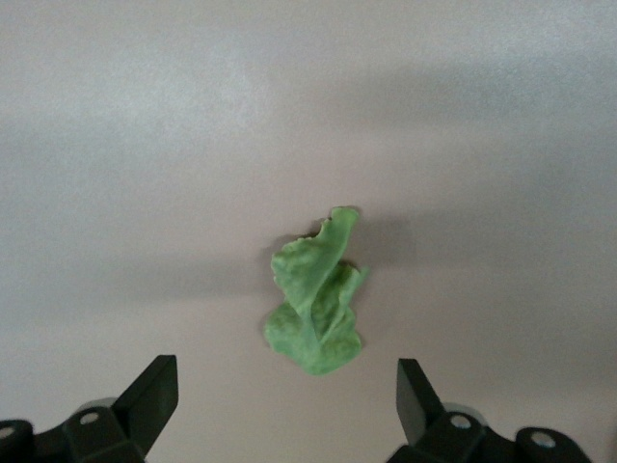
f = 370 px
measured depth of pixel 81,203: 0.26 m
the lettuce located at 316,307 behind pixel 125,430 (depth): 0.14 m
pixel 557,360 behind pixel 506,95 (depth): 0.06 m
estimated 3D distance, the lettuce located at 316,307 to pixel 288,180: 0.09 m
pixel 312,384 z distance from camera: 0.31 m
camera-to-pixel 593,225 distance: 0.26 m
